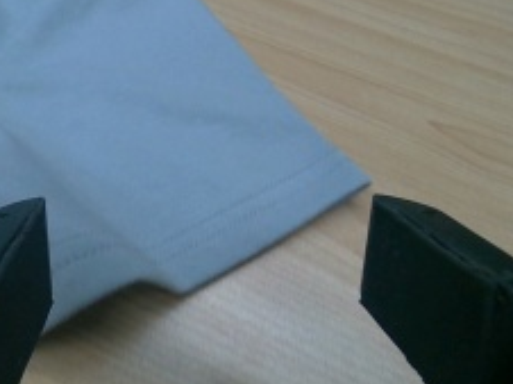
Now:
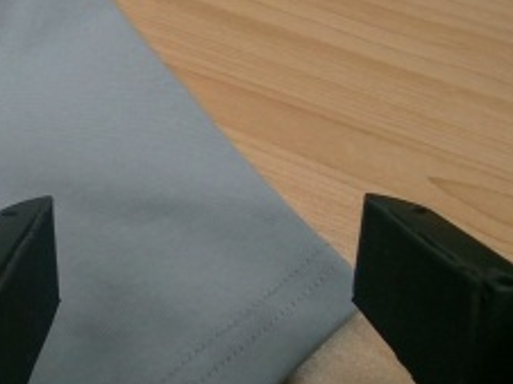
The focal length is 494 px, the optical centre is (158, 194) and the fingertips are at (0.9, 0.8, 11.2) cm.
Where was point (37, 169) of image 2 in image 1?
[125, 84]
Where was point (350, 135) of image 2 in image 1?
[366, 87]
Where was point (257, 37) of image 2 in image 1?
[298, 15]
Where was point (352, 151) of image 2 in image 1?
[367, 97]
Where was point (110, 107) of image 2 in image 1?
[180, 52]
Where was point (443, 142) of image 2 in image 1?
[445, 98]
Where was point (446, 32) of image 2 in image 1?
[459, 22]
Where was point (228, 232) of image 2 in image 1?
[261, 138]
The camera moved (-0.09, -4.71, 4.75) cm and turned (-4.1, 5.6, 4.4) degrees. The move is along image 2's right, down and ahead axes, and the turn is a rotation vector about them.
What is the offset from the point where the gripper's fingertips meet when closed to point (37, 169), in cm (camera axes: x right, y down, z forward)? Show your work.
Same point in image 1: (125, 84)
Lens distortion: small
Corrected for the turn = (125, 84) rotated by (4.1, -5.6, -4.4) degrees = (65, 49)
Parallax in y = 49 − 169 = -120 px
Pixels from centre = 49 − 194 = -145 px
Depth = (focal length × move down − pixels from centre × move ahead) / parallax = (494 × (-4.71) − (-145) × 4.75) / (-120) = (-2326.74 − (-688.75)) / (-120) = -1637.99 / (-120) = 13.6 cm
Right of the camera = (x − centre x) × depth / focal length = (37 − 158) × 13.6 / 494 = -3.3 cm
Down from the camera = (y − centre y) × depth / focal length = (169 − 194) × 13.6 / 494 = -0.7 cm
From the fingertips = (right, down, depth) − fingertips = (-3.3, -0.7, 13.6) − (0.9, 0.8, 11.2) = (-4.2, -1.5, 2.4) cm
Between the fingers? no
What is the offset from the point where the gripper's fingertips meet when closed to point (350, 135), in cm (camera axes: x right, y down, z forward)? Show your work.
Same point in image 1: (366, 87)
Lens distortion: small
Corrected for the turn = (366, 87) rotated by (4.1, -5.6, -4.4) degrees = (305, 40)
Parallax in y = 40 − 135 = -95 px
Pixels from centre = 40 − 194 = -154 px
Depth = (focal length × move down − pixels from centre × move ahead) / parallax = (494 × (-4.71) − (-154) × 4.75) / (-95) = (-2326.74 − (-731.5)) / (-95) = -1595.24 / (-95) = 16.8 cm
Right of the camera = (x − centre x) × depth / focal length = (350 − 158) × 16.8 / 494 = 6.5 cm
Down from the camera = (y − centre y) × depth / focal length = (135 − 194) × 16.8 / 494 = -2.0 cm
From the fingertips = (right, down, depth) − fingertips = (6.5, -2.0, 16.8) − (0.9, 0.8, 11.2) = (5.6, -2.8, 5.6) cm
Between the fingers? no
